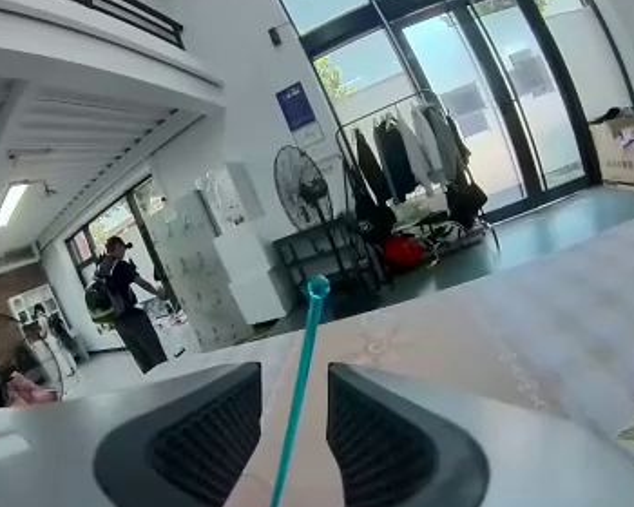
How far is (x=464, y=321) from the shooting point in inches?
14.89

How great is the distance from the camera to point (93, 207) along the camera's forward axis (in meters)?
3.630

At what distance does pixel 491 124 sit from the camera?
2.424 metres

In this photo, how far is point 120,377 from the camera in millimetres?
3280

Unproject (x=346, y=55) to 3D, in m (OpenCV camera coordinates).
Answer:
(0.348, -2.109, 2.473)

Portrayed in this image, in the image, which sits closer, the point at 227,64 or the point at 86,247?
the point at 227,64

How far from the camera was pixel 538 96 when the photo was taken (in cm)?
219.6

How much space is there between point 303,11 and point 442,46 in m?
1.583

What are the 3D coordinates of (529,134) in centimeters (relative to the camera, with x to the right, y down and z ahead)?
(229.7, -121.2, 234.9)

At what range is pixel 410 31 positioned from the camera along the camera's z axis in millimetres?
2283

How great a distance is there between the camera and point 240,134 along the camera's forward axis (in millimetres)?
2721

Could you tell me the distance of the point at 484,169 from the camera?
2.595 meters

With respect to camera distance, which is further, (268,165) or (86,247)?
(86,247)

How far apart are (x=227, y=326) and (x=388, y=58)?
11.234 ft

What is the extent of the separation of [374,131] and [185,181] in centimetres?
229.6

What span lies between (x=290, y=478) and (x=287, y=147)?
8.283 feet

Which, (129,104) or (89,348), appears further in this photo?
(89,348)
